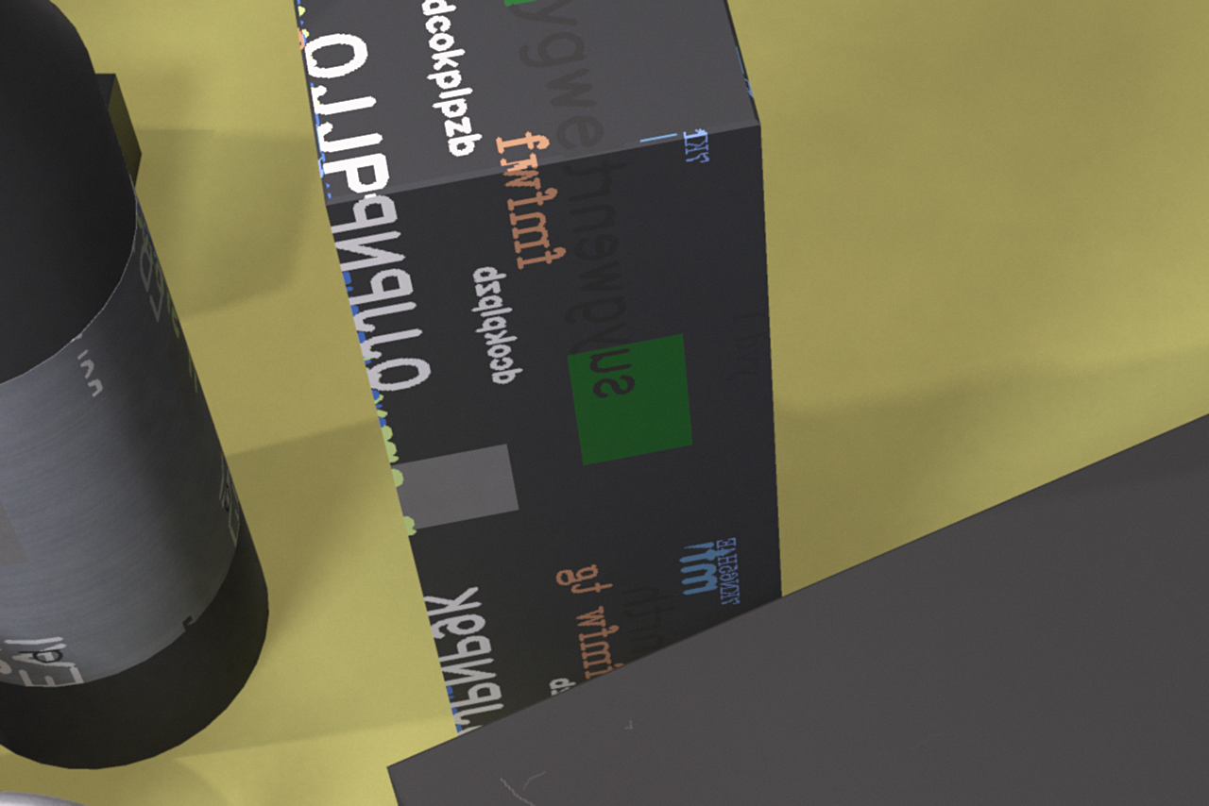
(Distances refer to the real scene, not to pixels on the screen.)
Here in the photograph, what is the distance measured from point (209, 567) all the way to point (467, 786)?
0.094 m

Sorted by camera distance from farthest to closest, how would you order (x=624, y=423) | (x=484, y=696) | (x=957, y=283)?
(x=957, y=283) → (x=484, y=696) → (x=624, y=423)

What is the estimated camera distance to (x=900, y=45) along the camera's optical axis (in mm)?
761

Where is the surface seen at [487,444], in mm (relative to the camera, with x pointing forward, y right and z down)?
(551, -22, 8)

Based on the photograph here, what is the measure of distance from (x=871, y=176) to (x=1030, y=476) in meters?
0.097

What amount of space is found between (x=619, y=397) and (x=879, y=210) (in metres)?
0.202

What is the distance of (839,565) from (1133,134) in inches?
5.79

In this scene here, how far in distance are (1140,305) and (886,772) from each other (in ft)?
0.628

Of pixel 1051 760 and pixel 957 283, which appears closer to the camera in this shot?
pixel 1051 760

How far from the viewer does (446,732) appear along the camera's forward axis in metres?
0.659

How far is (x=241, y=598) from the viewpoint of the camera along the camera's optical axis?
652mm

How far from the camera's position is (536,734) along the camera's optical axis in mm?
572

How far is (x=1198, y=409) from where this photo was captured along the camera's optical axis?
0.692 metres

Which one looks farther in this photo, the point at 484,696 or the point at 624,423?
the point at 484,696

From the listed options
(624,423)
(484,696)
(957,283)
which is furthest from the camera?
(957,283)

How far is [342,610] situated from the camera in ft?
2.226

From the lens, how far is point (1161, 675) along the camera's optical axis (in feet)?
1.867

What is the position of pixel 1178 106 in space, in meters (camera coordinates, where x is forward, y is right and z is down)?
(0.743, 0.146, -0.076)

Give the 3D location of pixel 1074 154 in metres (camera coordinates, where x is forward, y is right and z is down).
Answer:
(0.737, 0.119, -0.063)

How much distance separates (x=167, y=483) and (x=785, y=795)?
0.142 meters

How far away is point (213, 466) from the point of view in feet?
2.037

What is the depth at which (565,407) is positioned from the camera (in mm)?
546
